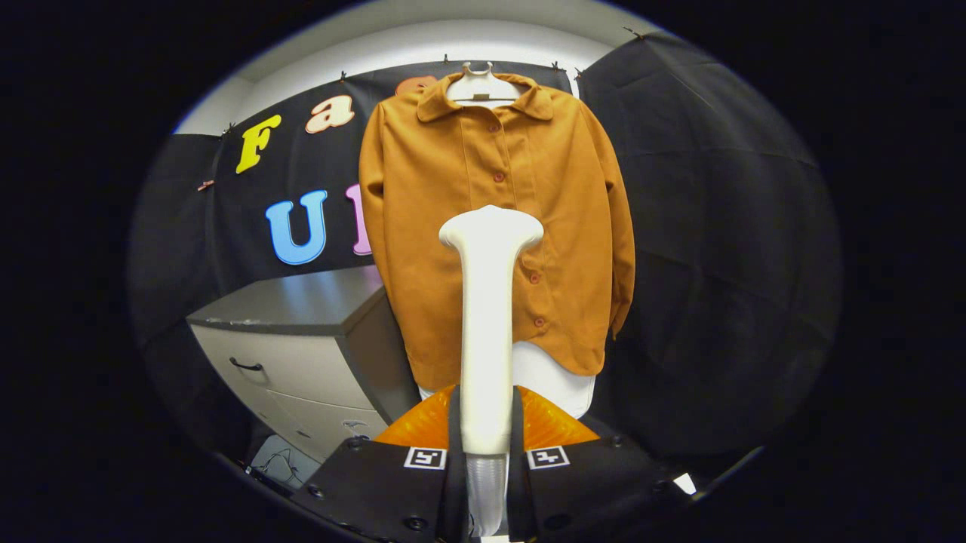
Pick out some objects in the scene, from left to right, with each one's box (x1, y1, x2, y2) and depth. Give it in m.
blue letter U: [266, 190, 327, 265], 0.788 m
pink letter: [346, 183, 371, 256], 0.889 m
orange button-up shirt: [359, 73, 635, 391], 0.342 m

